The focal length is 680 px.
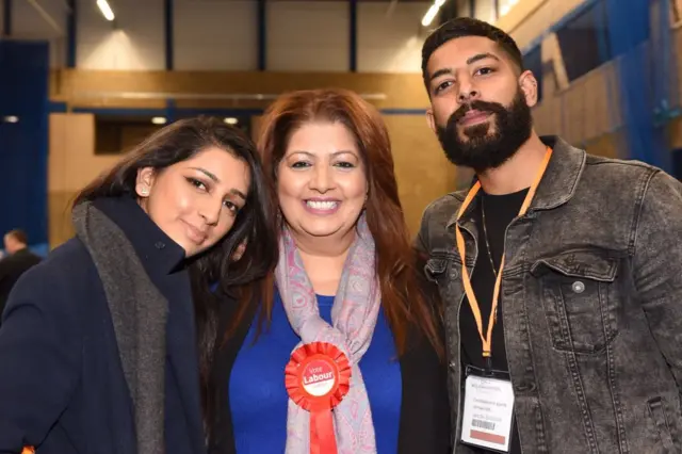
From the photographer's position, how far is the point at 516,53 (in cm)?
198

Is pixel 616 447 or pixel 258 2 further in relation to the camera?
pixel 258 2

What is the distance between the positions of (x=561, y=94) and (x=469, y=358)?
3.32 meters

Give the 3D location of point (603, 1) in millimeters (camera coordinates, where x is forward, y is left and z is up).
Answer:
(4000, -1536, 1318)

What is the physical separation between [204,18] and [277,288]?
256 inches

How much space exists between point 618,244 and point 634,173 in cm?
18

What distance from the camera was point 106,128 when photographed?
22.8 ft

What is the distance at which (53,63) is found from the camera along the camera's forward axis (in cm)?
730

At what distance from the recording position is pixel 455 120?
6.16ft

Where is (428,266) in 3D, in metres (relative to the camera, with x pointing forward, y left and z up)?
(1.99, -0.26, -0.12)

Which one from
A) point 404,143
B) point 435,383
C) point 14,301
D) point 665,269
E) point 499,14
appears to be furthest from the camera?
point 404,143

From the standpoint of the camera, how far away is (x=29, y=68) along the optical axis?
23.9 ft

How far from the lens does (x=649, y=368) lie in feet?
5.16

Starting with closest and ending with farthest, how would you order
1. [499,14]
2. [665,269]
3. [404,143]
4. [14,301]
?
[14,301] < [665,269] < [499,14] < [404,143]

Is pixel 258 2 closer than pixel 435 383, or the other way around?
pixel 435 383

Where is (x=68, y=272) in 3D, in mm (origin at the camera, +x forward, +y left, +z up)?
(1344, 535, -89)

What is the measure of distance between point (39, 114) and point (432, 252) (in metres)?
6.33

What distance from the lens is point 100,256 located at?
1.40 meters

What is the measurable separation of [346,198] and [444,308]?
0.41 meters

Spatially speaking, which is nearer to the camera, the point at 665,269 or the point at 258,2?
the point at 665,269

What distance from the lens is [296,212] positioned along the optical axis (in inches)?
75.4

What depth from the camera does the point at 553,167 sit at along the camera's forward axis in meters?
1.78

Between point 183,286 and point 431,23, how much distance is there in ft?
19.8
